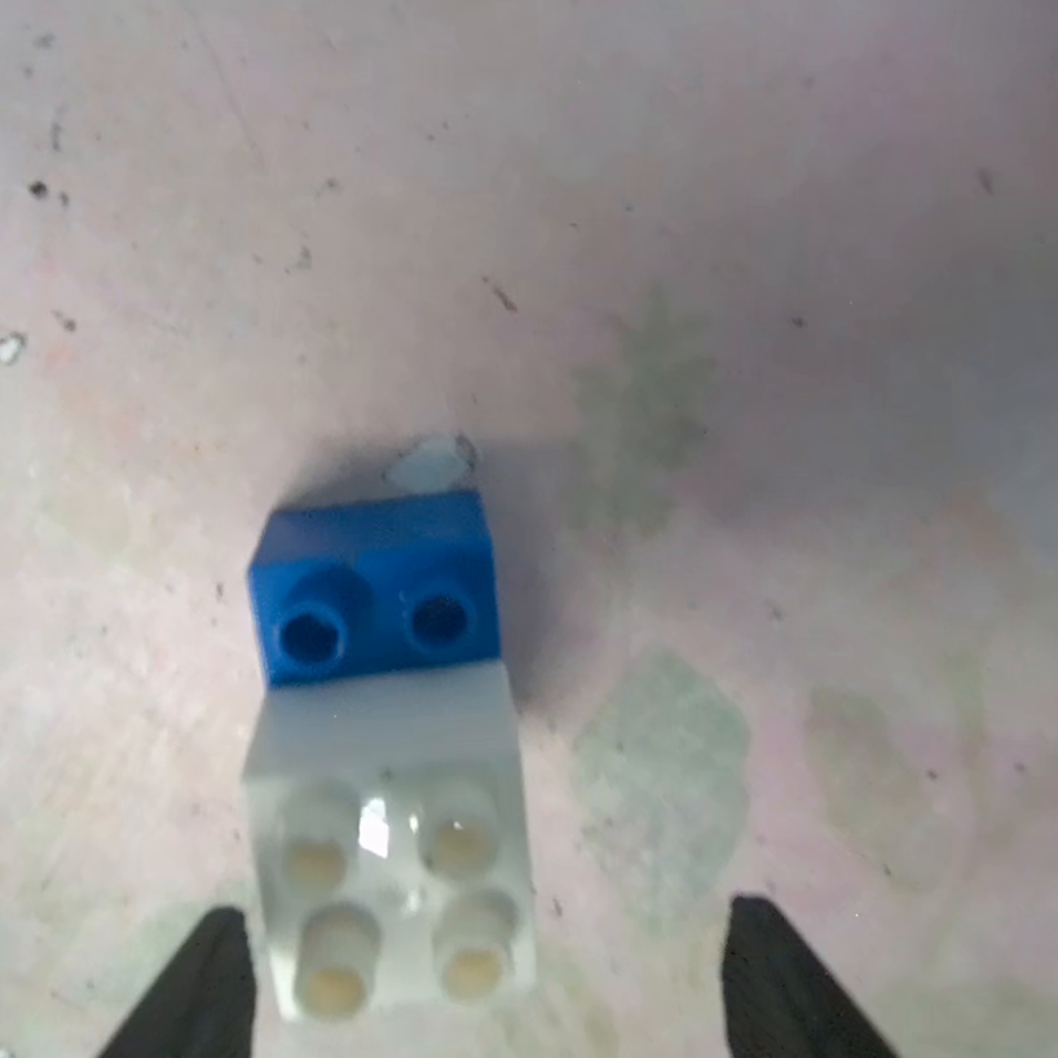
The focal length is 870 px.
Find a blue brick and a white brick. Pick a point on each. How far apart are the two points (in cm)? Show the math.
Blue brick: at (377, 600), depth ≈ 11.3 cm
White brick: at (395, 876), depth ≈ 10.2 cm
Offset across the image ≈ 2.8 cm
Depth offset = 11.3 - 10.2 = 1.1 cm
Distance = sqrt(offset across the image^2 + depth offset^2) = sqrt(2.8^2 + 1.1^2) = 3.0 cm
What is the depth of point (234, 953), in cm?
8.8
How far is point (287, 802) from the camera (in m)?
0.098
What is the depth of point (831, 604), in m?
0.143
